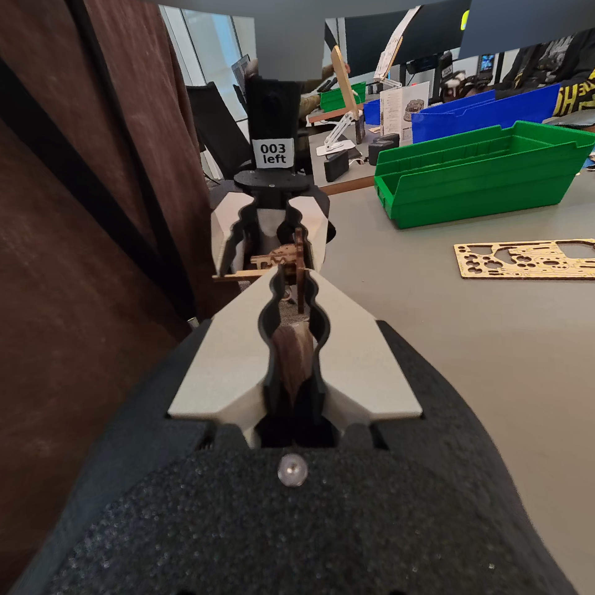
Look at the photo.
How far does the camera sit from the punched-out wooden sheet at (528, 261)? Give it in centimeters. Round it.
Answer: That's 34 centimeters.
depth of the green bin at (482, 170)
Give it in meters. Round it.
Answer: I'd estimate 0.40 meters.
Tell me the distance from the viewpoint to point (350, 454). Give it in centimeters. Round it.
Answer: It's roughly 5 centimeters from the lens.
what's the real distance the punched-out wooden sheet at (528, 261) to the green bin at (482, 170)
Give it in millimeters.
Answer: ~165 millimeters
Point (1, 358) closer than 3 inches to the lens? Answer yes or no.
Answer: no
